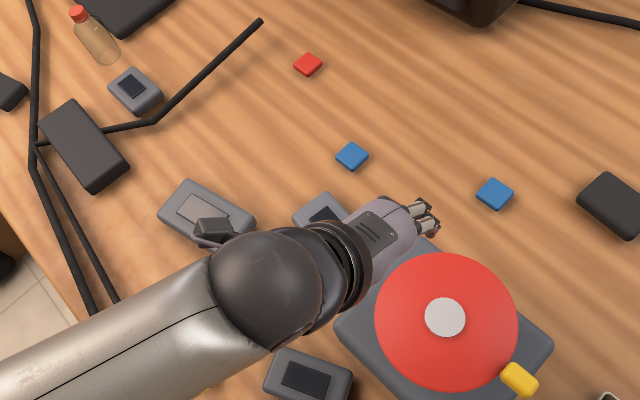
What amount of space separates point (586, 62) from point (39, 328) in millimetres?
1732

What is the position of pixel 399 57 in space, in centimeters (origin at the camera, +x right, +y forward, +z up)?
(15.8, 98.6, 28.3)

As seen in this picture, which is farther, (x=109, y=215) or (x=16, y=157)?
(x=16, y=157)

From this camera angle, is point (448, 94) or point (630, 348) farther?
point (448, 94)

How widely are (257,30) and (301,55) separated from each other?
0.131m

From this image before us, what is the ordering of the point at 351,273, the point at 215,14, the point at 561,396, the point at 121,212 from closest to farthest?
1. the point at 351,273
2. the point at 561,396
3. the point at 121,212
4. the point at 215,14

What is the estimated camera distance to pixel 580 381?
2.226ft

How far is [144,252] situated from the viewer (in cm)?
86.8

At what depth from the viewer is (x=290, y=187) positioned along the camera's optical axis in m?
0.886

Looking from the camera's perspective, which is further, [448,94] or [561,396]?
[448,94]

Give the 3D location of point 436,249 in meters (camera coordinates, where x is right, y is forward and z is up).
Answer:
(0.157, 0.670, -0.067)

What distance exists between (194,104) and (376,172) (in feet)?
1.332

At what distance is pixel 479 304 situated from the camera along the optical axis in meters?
0.551

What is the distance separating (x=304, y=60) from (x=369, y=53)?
13.2 centimetres

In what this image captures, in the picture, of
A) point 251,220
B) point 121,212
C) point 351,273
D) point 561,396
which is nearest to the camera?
point 351,273

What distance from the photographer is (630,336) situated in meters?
0.695

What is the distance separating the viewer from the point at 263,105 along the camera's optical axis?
3.217 ft

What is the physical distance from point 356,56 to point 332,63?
0.166 ft

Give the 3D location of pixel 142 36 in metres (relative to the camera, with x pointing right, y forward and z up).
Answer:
(-0.402, 1.123, 0.370)

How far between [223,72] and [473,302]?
720 millimetres

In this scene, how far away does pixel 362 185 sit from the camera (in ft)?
2.843

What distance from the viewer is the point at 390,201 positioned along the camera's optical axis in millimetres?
412

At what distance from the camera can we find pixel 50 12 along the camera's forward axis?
1210mm
